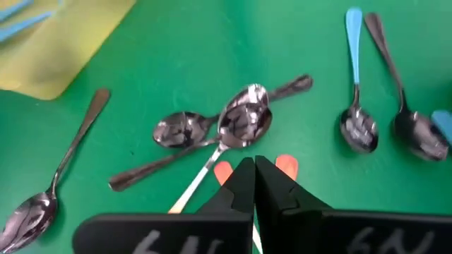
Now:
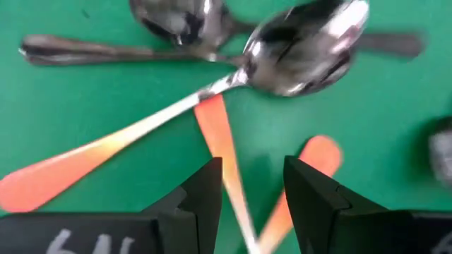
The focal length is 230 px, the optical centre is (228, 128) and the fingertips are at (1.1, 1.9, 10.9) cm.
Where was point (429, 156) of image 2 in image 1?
[343, 136]
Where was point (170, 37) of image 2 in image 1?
[180, 145]
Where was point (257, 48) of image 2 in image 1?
[222, 130]
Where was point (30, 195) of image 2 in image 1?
out of view
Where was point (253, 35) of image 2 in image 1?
[218, 124]
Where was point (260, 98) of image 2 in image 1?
[238, 151]
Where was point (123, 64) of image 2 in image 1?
[160, 169]
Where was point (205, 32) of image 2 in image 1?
[194, 134]
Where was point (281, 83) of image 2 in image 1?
[240, 142]
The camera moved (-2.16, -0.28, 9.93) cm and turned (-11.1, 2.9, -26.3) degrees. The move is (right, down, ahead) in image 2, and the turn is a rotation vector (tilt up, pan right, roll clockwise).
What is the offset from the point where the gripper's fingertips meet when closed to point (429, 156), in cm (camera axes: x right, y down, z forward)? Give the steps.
In image 1: (343, 136)
Lens distortion: small
Corrected for the turn = (343, 136) rotated by (11.1, -2.9, 26.3) degrees = (323, 139)
Parallax in x = 323 - 429 = -106 px
Pixels from centre = 323 - 228 = 95 px
Depth = (focal length × move right - pixels from centre × move ahead) / parallax = (230 × (-2.16) - 95 × 9.93) / (-106) = (-496.8 - 943.35) / (-106) = -1440.15 / (-106) = 13.6 cm
Right of the camera ≈ 12.1 cm
Down from the camera ≈ 1.7 cm
From the fingertips = (right, down, depth) - fingertips = (12.1, 1.7, 13.6) - (1.1, 1.9, 10.9) = (11.0, -0.2, 2.7) cm
Is that point where the fingertips would close? no
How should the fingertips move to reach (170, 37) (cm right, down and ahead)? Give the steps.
In image 1: (180, 145)
Lens distortion: small
Corrected for the turn = (180, 145) rotated by (11.1, -2.9, 26.3) degrees = (175, 75)
Parallax in y = 75 - 37 = 38 px
Pixels from centre = 75 - 128 = -53 px
Depth = (focal length × move down - pixels from centre × move ahead) / parallax = (230 × (-0.28) - (-53) × 9.93) / 38 = (-64.4 - (-526.29)) / 38 = 461.89 / 38 = 12.2 cm
Right of the camera = (x - centre x) × depth / focal length = (170 - 228) × 12.2 / 230 = -3.1 cm
Down from the camera = (y - centre y) × depth / focal length = (37 - 128) × 12.2 / 230 = -4.8 cm
From the fingertips = (right, down, depth) - fingertips = (-3.1, -4.8, 12.2) - (1.1, 1.9, 10.9) = (-4.2, -6.7, 1.3) cm
Is that point where the fingertips would close? no
